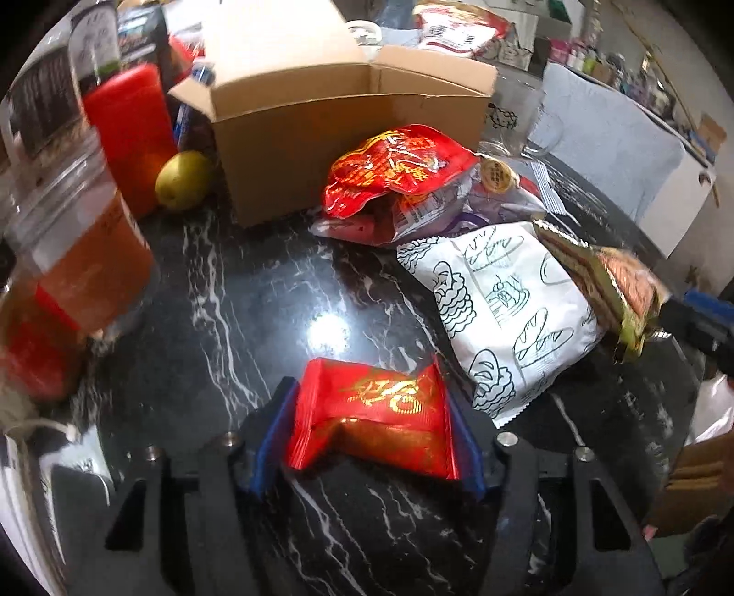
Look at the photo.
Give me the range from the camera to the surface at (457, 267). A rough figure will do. About 12 centimeters.
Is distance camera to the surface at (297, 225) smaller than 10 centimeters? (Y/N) N.
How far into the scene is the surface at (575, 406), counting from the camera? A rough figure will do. About 12 centimeters.
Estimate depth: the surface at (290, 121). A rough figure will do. About 14 centimeters.
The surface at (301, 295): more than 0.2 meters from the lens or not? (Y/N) N.
